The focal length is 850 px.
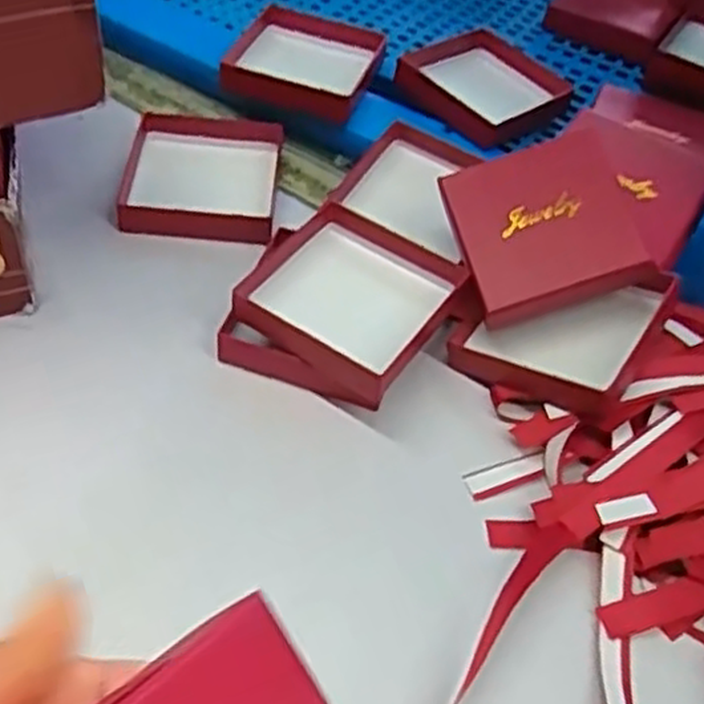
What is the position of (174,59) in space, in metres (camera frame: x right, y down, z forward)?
(-0.126, -0.208, 0.612)

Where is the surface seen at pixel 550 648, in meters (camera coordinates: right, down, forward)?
(0.086, 0.129, 0.368)

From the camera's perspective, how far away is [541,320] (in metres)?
0.481

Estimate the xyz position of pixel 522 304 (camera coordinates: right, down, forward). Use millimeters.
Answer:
(88, -24, 442)

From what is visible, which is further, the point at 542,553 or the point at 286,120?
the point at 286,120

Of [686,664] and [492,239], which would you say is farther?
[492,239]

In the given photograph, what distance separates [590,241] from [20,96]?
289 millimetres

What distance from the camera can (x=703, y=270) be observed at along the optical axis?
0.493m

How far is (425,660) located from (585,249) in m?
0.219

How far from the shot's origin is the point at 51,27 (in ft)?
1.257

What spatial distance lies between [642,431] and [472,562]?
109 mm

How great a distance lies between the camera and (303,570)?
1.307 feet

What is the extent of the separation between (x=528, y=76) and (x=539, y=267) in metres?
0.263

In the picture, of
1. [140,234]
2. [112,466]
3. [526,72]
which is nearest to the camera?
[112,466]

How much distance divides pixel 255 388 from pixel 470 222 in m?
0.145

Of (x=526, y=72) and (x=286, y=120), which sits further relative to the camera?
(x=526, y=72)

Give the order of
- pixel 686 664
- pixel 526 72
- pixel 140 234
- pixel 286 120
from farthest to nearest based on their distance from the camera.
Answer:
pixel 526 72
pixel 286 120
pixel 140 234
pixel 686 664

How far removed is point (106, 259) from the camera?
1.635ft

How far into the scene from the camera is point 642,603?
37.9cm

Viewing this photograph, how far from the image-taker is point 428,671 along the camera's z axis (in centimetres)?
36.2

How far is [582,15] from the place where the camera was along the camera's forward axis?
26.52 inches

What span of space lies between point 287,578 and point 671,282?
24.8 cm

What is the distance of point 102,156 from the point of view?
53.8 cm
